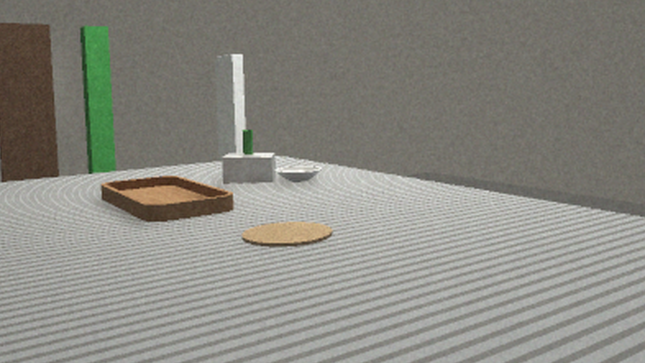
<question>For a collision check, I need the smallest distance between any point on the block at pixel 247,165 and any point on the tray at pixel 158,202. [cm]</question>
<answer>8.1</answer>
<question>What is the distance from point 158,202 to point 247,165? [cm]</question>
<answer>23.0</answer>
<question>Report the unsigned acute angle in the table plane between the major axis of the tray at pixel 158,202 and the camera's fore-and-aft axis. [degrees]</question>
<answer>33</answer>
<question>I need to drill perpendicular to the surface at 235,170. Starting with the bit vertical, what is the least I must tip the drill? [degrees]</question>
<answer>90</answer>
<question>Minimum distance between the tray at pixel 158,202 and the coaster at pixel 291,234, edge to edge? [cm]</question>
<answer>11.8</answer>
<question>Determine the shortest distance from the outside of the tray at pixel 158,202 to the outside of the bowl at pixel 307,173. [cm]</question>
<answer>15.5</answer>
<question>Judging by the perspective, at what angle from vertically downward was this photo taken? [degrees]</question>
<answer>81</answer>
